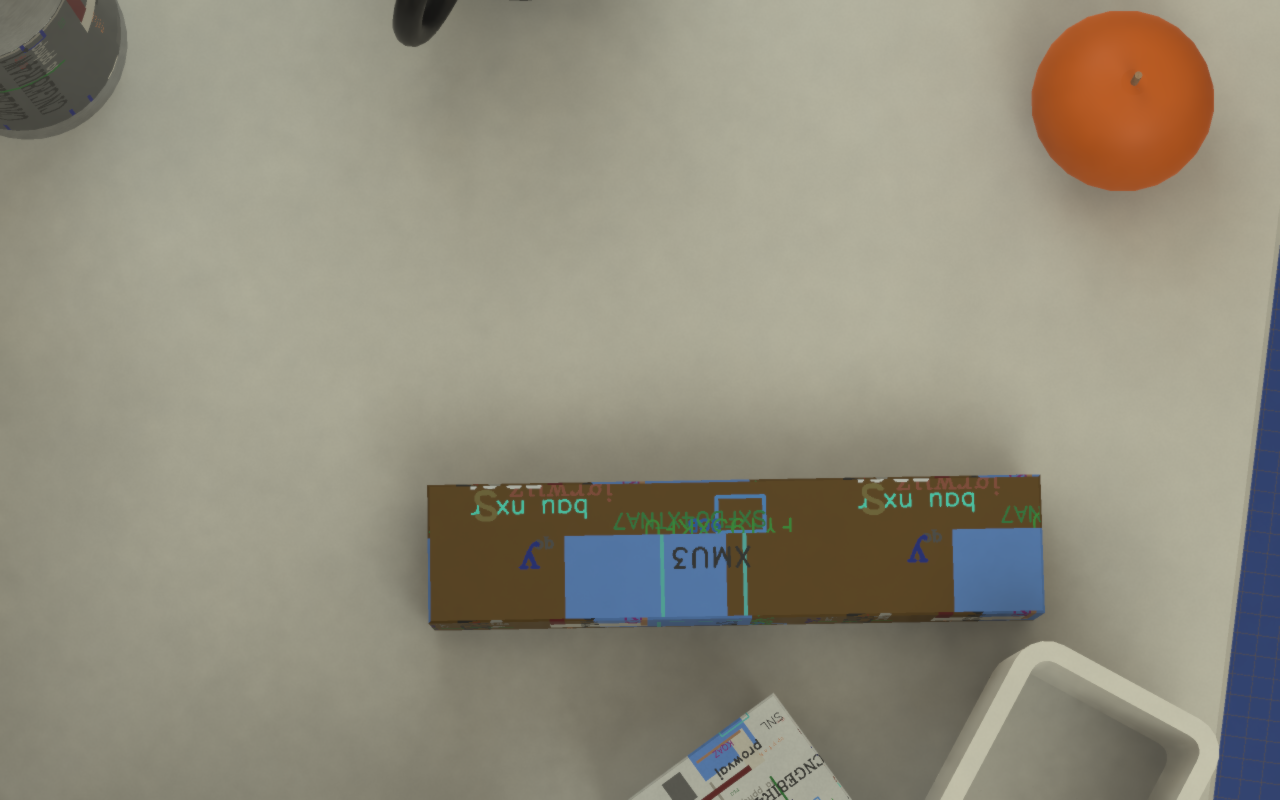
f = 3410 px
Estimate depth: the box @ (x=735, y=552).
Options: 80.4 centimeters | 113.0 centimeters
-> 113.0 centimeters
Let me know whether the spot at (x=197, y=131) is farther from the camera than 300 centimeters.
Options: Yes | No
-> No
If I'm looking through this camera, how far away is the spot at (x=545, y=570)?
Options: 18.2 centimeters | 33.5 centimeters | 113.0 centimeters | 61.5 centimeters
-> 113.0 centimeters
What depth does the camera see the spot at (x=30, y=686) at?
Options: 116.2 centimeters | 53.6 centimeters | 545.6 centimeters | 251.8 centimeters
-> 116.2 centimeters
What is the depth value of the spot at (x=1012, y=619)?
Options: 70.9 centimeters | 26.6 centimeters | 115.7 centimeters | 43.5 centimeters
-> 115.7 centimeters
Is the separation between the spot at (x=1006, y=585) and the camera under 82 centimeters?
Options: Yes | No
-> No
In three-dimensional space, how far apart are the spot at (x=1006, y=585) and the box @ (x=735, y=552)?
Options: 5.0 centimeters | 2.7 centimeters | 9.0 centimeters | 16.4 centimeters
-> 9.0 centimeters
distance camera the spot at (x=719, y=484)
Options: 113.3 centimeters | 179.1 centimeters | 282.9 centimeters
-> 113.3 centimeters
